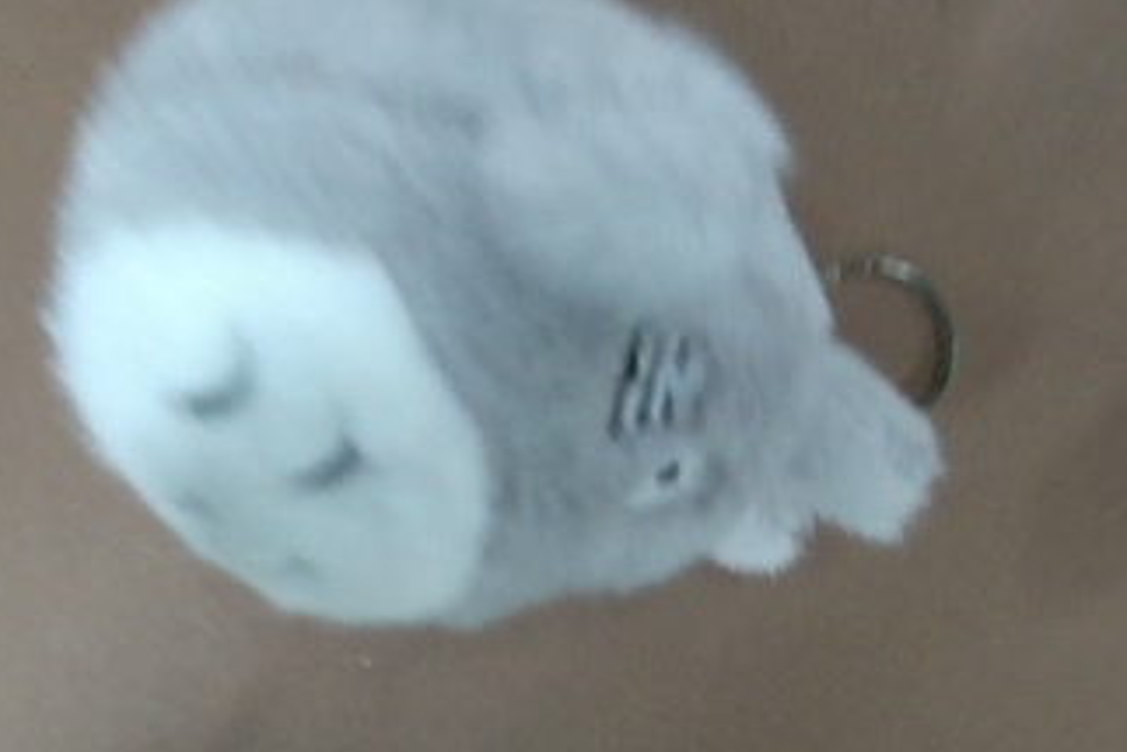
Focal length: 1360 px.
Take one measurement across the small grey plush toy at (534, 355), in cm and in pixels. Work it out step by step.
Physical size ~ 10.2 cm
Opposite edges: (116, 67), (802, 540)
Size in pixels = sqrt((802 - 116)**2 + (540 - 67)**2) = 833 px
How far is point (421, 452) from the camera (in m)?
0.14
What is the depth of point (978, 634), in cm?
20.1
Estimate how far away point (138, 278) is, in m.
0.14
